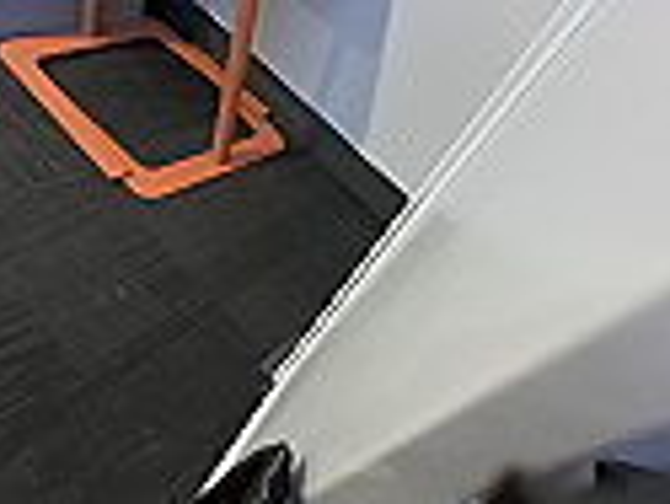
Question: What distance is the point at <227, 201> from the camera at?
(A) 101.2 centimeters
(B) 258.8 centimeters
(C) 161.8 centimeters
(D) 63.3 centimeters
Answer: A

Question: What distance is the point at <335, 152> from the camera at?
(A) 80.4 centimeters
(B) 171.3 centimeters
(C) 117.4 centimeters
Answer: C

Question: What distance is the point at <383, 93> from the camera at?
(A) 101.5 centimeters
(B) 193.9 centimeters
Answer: A

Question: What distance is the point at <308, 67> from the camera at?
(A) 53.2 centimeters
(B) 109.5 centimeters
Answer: B

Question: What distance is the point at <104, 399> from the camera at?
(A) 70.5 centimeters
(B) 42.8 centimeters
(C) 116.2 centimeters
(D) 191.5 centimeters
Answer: A

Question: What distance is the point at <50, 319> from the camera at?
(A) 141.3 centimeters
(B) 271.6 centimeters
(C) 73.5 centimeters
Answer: C

